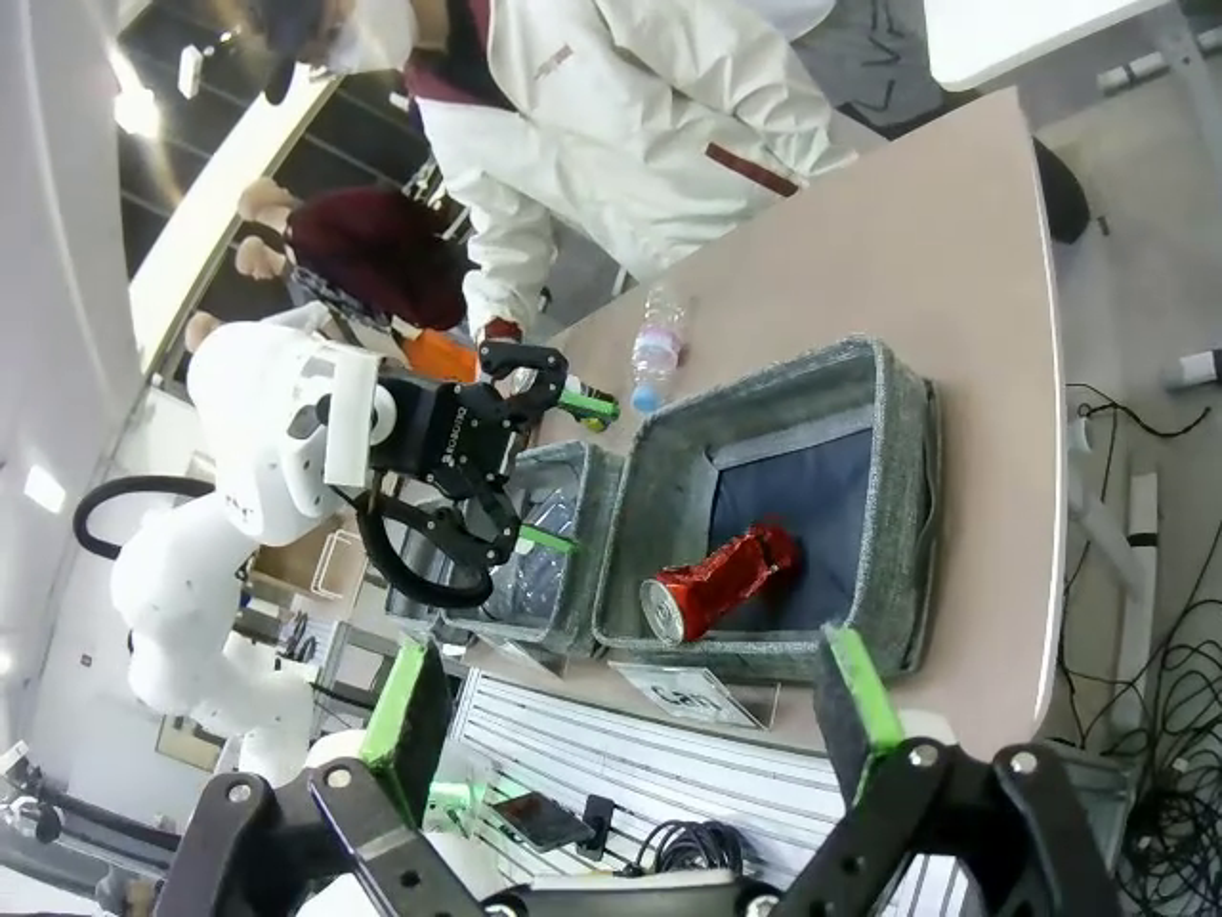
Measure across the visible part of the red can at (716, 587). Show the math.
Physical span ≈ 13.1 cm
Endpoints: (647, 622), (796, 547)
Span in pixels = sqrt((796 - 647)^2 + (622 - 547)^2) = 167 px
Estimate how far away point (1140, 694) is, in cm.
87.6
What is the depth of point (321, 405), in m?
0.418
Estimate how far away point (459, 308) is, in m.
2.303
